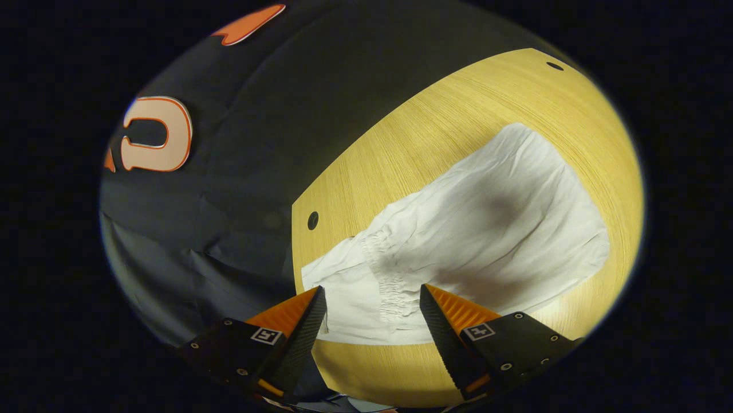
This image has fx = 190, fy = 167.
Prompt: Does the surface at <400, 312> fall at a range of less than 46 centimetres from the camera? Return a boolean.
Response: true

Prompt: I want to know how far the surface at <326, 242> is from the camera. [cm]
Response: about 41.5 centimetres

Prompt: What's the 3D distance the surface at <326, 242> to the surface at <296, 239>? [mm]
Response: about 163 millimetres

